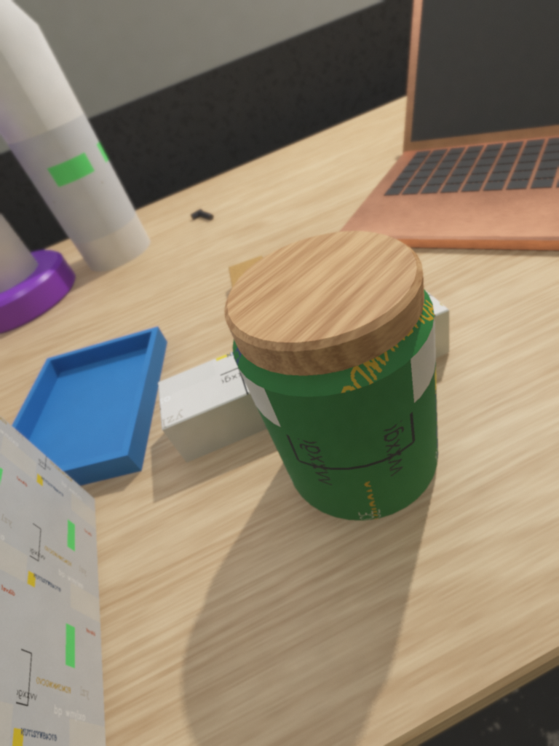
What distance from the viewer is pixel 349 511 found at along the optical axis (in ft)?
0.636

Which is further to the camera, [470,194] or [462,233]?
[470,194]

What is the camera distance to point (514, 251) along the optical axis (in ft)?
1.061

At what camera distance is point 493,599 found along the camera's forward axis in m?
0.166

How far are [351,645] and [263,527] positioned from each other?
0.222 feet

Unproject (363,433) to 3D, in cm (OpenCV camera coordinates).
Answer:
(3.1, 2.2, 15.3)

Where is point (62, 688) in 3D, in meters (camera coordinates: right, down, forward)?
(-0.084, 0.121, 0.159)

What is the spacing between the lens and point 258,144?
2.615 feet

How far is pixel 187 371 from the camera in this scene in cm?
27.0

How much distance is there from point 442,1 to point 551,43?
12.4cm

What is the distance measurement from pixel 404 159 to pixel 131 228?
0.340 metres

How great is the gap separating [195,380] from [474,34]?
474 mm

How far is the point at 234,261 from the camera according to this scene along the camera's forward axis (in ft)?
1.464

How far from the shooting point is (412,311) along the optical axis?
0.136m

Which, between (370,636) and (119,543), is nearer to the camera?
(370,636)

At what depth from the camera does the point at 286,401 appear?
0.147 metres

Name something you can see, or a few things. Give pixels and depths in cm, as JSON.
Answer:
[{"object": "tray", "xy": [96, 406], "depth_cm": 32.4}]
